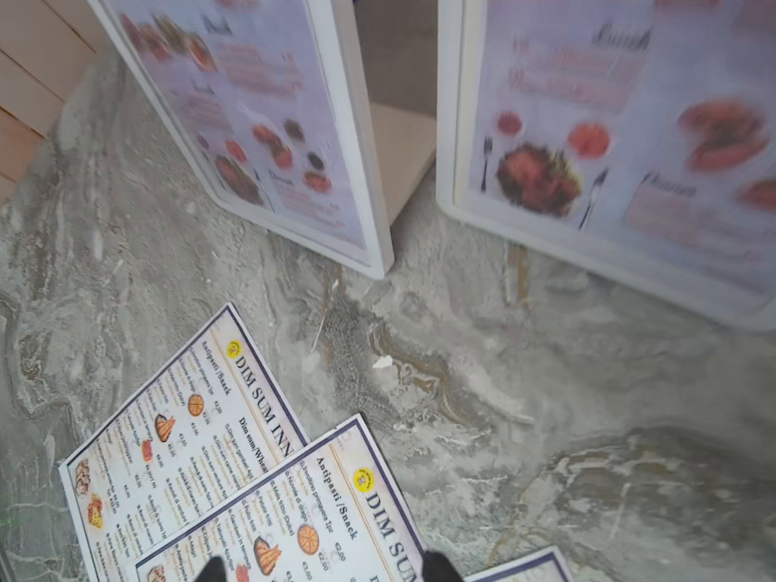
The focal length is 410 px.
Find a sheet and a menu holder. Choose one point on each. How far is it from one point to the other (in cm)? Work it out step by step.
Sheet: at (196, 435), depth ≈ 30.3 cm
Menu holder: at (689, 138), depth ≈ 15.2 cm
Gap across the image ≈ 26.8 cm
Depth gap = 30.3 - 15.2 = 15.1 cm
Total distance = sqrt(gap across the image^2 + depth gap^2) = sqrt(26.8^2 + 15.1^2) = 30.8 cm
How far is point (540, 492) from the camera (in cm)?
20.9
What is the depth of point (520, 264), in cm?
23.6
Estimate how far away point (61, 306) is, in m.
0.398
